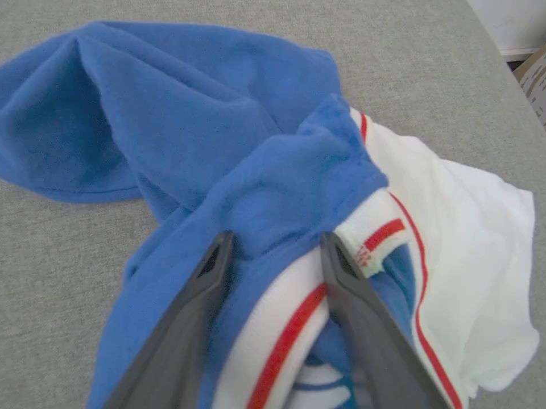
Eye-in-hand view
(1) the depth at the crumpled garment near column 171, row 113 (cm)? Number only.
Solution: 12.2
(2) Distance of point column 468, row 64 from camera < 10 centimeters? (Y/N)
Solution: N.
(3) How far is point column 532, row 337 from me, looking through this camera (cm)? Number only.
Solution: 13.1
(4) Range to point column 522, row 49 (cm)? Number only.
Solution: 62.0
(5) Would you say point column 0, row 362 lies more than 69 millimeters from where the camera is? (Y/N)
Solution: Y.
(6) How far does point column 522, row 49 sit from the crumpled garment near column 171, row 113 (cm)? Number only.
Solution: 84.4
